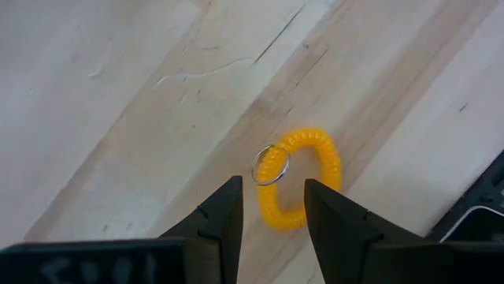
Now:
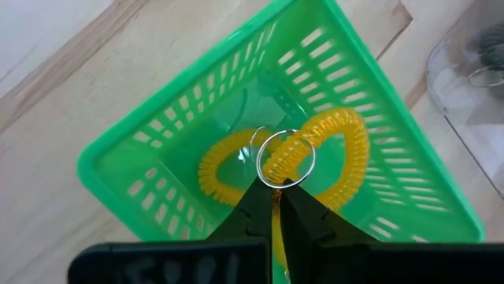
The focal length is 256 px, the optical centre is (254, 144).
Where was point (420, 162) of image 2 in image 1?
out of view
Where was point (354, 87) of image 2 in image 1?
out of view
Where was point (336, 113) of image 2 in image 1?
moved
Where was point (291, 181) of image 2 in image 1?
on the gripper
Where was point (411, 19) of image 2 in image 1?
out of view
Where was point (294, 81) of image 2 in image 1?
out of view
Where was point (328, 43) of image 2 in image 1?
out of view
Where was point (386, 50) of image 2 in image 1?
out of view
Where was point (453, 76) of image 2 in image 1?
out of view
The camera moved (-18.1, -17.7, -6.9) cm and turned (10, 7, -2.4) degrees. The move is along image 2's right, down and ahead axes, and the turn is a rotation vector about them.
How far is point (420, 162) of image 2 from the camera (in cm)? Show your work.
In image 1: out of view, so can't triangulate
Estimated depth ~ 12.3 cm
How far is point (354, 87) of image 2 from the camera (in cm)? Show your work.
In image 1: out of view, so can't triangulate
Estimated depth ~ 12.0 cm
